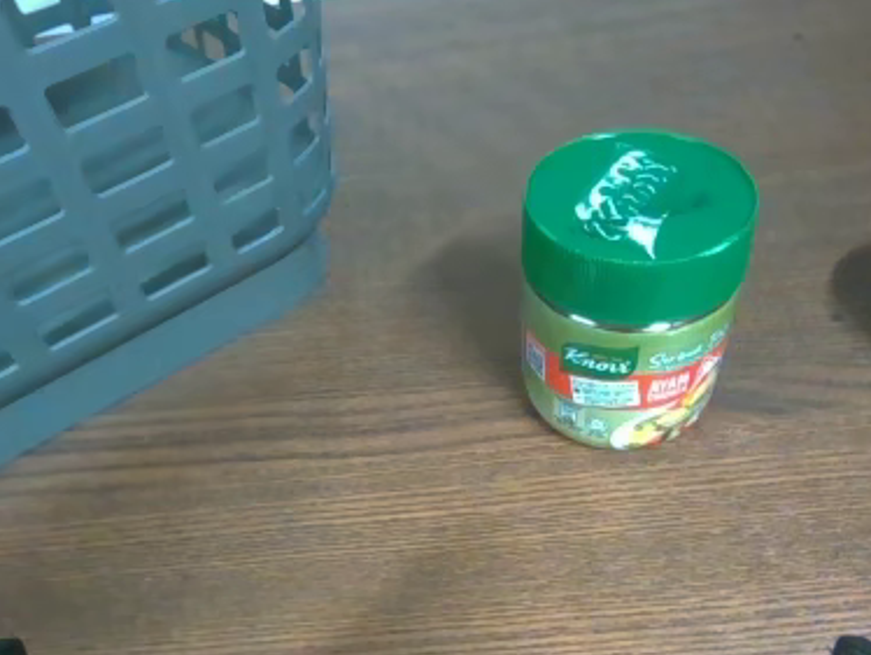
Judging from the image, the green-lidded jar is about 101 millimeters long.
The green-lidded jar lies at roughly 218 millimeters from the camera.
